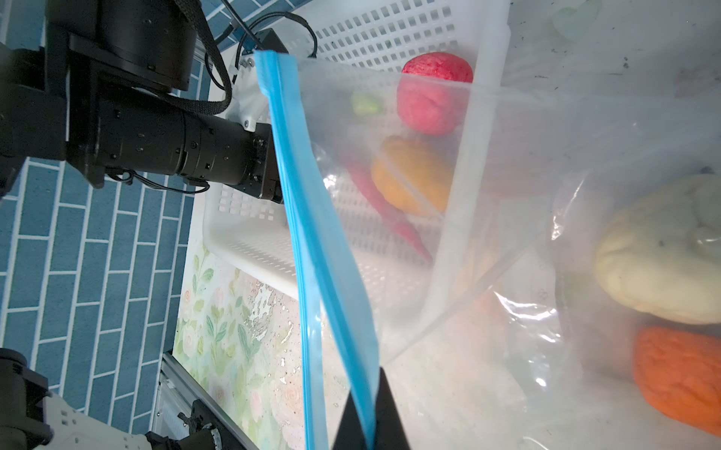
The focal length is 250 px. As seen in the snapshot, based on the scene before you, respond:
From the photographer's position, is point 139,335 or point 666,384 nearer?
point 666,384

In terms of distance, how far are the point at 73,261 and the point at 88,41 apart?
23.32 inches

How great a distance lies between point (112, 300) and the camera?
563 millimetres

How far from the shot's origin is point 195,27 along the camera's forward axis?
6.33 inches

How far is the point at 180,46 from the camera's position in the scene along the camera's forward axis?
16.4 centimetres

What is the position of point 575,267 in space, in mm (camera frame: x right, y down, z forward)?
(168, 24, 204)

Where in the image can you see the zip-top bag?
(507,194)

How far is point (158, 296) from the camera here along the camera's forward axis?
0.63m

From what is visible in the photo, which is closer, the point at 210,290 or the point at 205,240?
the point at 205,240

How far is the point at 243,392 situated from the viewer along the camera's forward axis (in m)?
0.45

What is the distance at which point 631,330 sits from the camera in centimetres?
18.6

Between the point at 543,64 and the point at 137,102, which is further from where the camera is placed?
the point at 543,64

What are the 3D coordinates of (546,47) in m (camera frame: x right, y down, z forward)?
(0.164, -0.161, 0.232)

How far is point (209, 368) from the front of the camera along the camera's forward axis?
0.52 m

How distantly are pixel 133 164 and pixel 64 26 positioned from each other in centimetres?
7.3

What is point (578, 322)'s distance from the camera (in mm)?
202

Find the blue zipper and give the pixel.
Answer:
(312, 217)

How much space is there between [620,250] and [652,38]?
15.7cm

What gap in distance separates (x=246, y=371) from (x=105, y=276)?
1.297ft
